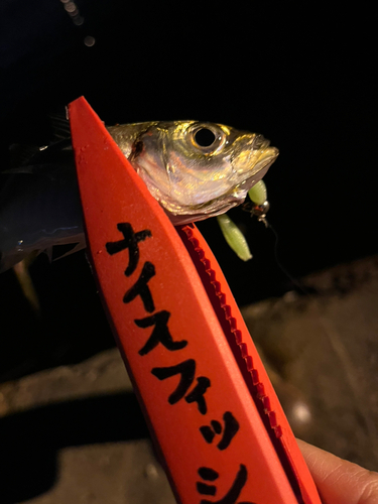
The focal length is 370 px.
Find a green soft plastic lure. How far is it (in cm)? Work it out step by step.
Position in the image: (254, 210)
Edge pixels: (232, 249), (264, 183)
Size in the image = √((264 − 232)² + (249 − 183)²) = 73 px
Physical size ≈ 2.5 cm
Depth = focal length × physical size ÷ size in the image = 370 × 2.5 ÷ 73 = 12.7 cm
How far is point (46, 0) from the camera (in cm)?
15.0
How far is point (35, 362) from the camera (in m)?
0.177
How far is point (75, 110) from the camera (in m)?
0.094
